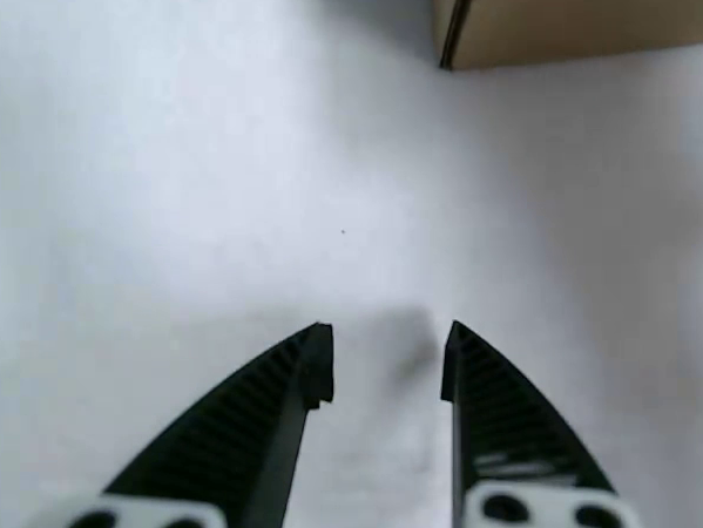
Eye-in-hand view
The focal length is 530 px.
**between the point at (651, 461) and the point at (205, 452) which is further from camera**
point at (651, 461)

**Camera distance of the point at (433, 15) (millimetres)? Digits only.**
156

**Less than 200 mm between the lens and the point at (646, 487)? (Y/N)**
Y

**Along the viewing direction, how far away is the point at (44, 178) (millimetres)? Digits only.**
159

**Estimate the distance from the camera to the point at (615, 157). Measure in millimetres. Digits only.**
154

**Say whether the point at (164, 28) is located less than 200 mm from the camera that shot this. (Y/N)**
Y

